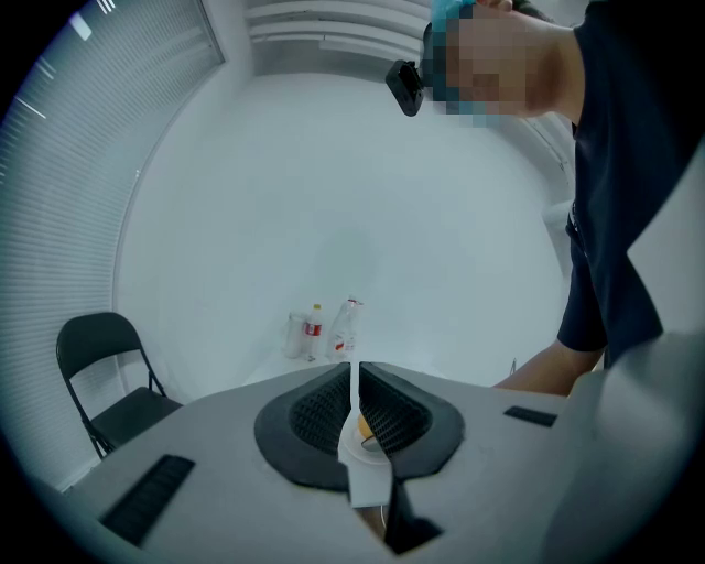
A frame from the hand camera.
(1) Point (x=447, y=302) — depth? (in centimetres) A rough figure will do.
Solution: 83
(2) Estimate the distance from the camera to point (x=291, y=141). (in centimetres) A rough figure will do.
Solution: 75
(3) Between point (x=275, y=299) and point (x=498, y=365), which is nearer the lens?
Solution: point (x=275, y=299)
